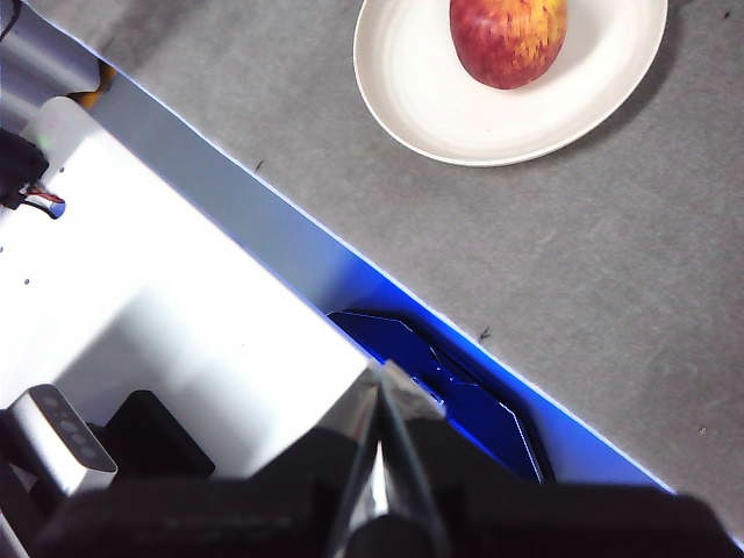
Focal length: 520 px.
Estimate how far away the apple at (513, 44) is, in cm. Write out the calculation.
Real span ≈ 6.4 cm
Endpoints: (453, 44), (562, 44)
Span in the image = 562 - 453 = 109 px
Distance from the camera = focal length × real span / span in the image = 520 × 6.4 / 109 = 30.5 cm
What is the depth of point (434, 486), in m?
0.077
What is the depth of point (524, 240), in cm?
33.4
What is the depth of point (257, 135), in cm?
41.5
